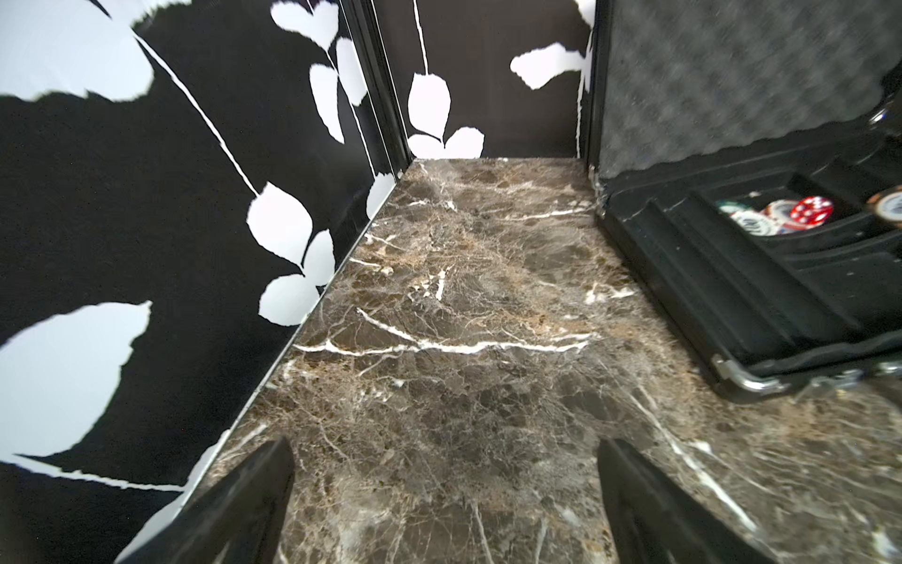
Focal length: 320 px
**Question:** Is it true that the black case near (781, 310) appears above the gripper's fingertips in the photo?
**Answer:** Yes.

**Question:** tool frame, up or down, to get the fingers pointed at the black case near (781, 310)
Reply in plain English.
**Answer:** Move down.

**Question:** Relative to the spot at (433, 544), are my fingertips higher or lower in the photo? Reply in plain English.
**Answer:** In the photo, the fingertips appear higher than the spot at (433, 544).

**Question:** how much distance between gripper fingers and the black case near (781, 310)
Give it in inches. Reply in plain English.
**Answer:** About 11.6 inches.

